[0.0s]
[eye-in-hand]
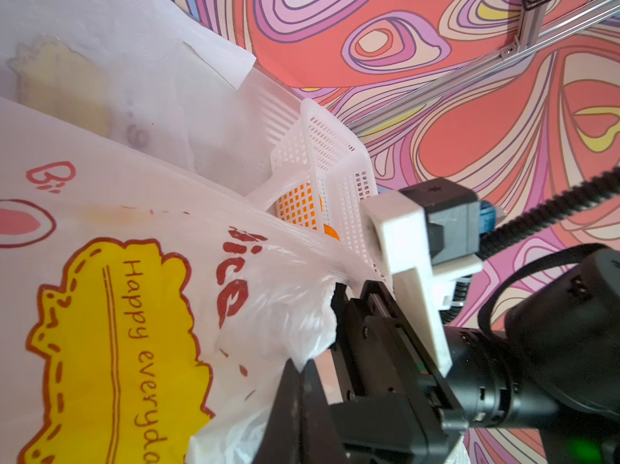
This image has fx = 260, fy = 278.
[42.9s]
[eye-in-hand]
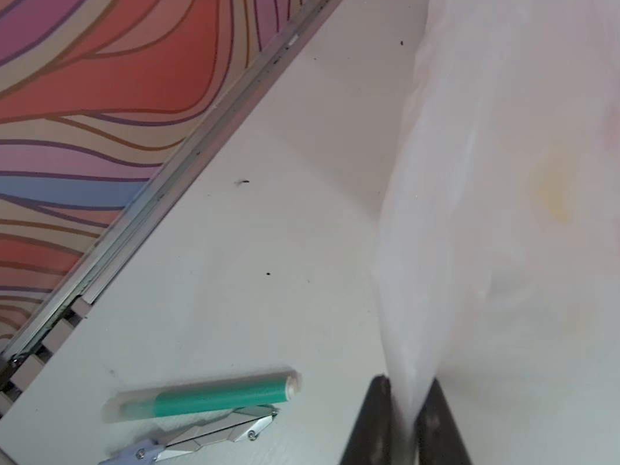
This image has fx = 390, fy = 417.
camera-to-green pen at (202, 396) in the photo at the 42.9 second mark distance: 0.323 m
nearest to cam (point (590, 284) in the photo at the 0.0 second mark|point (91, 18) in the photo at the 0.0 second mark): Point (590, 284) in the photo at the 0.0 second mark
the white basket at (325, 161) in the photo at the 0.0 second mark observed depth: 0.543 m
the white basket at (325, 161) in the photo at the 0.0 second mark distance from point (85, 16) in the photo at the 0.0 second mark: 0.398 m
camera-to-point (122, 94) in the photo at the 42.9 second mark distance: 0.337 m
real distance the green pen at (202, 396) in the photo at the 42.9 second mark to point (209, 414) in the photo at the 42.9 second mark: 0.013 m
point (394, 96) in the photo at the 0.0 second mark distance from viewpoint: 0.743 m
